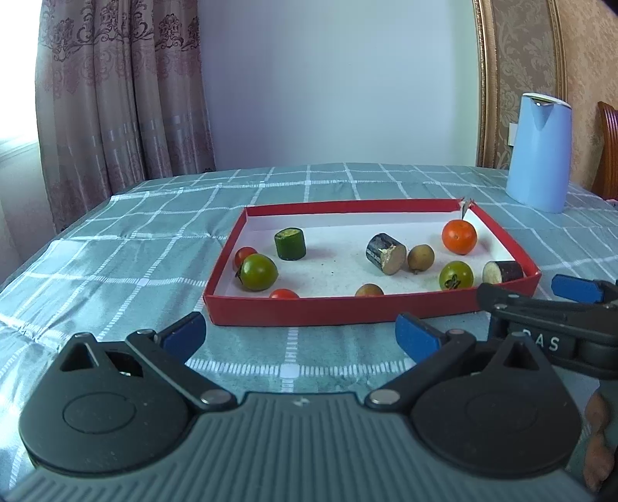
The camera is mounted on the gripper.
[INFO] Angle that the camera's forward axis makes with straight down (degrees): 59
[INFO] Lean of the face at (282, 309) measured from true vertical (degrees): 4
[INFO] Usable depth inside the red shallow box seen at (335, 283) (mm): 32
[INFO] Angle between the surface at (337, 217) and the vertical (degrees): 17
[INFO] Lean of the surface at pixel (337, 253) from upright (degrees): 89
